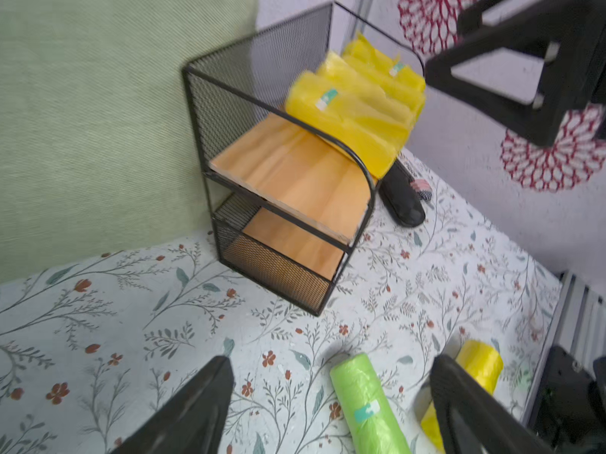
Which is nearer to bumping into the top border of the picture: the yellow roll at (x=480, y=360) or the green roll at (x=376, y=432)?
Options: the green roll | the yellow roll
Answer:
the yellow roll
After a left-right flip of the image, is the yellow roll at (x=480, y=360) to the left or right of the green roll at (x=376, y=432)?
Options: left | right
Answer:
left
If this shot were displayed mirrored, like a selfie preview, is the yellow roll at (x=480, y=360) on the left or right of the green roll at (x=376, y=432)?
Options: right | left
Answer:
left
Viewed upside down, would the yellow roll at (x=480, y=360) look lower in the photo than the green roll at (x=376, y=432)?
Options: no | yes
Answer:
yes
